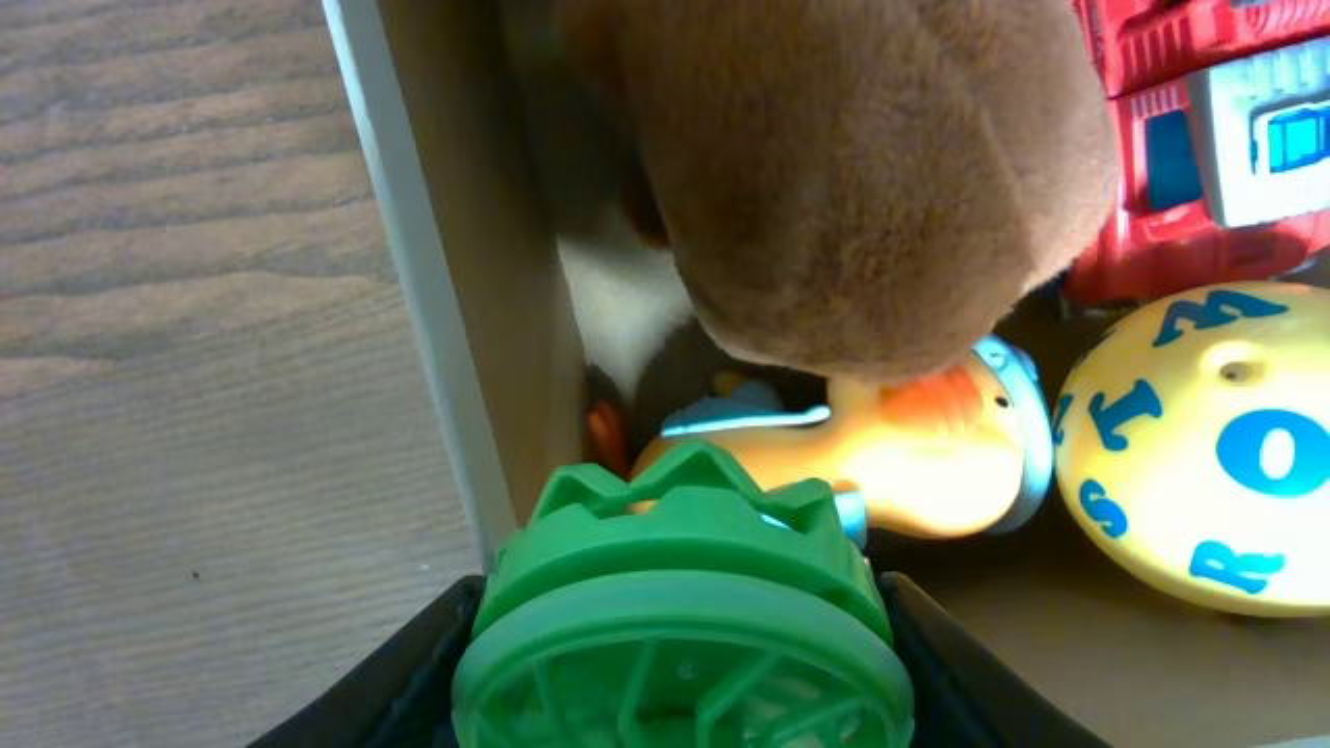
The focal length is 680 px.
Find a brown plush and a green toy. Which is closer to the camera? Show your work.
Brown plush: pixel (869, 134), depth: about 10.6 cm
Green toy: pixel (686, 630), depth: about 6.8 cm
Depths: 6.8 < 10.6
Answer: green toy
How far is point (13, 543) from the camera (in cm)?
20.9
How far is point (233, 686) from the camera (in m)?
0.216
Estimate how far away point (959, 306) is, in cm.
11.7
